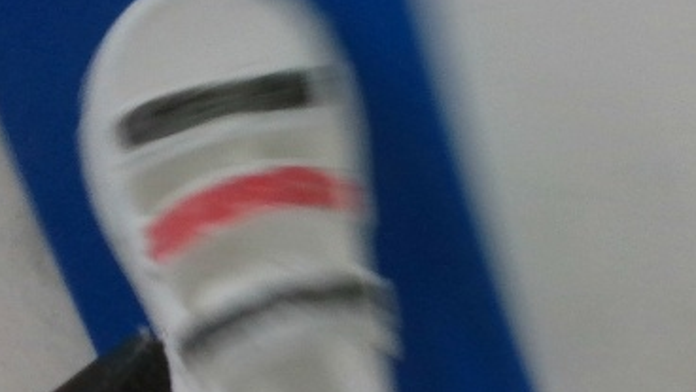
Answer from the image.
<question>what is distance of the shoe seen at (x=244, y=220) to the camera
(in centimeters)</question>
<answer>15.5 cm</answer>
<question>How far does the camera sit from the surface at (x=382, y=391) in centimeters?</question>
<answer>20.1 cm</answer>
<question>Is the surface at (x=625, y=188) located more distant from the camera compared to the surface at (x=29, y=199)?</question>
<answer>Yes</answer>
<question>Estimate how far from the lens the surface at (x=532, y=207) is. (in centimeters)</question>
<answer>20.7 cm</answer>
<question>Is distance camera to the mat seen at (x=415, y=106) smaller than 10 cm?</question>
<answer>No</answer>
